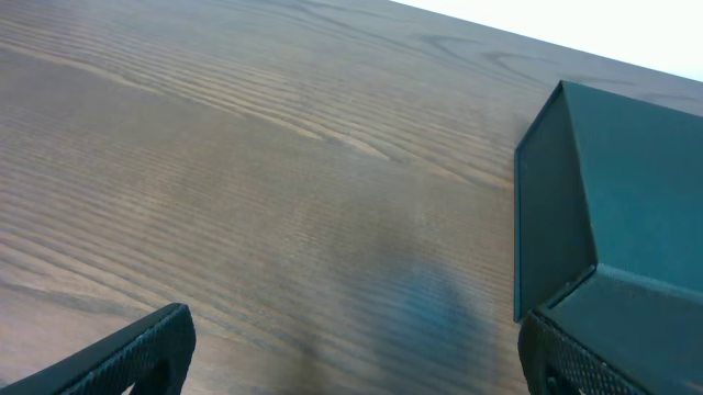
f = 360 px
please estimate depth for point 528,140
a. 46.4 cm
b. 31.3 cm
b. 31.3 cm

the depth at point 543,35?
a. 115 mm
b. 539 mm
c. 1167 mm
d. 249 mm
b. 539 mm

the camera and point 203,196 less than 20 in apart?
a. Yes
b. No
a. Yes

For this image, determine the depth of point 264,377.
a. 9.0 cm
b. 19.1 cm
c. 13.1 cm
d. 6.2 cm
b. 19.1 cm

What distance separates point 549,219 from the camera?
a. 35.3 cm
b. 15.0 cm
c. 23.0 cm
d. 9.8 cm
c. 23.0 cm

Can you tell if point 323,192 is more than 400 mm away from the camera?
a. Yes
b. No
b. No

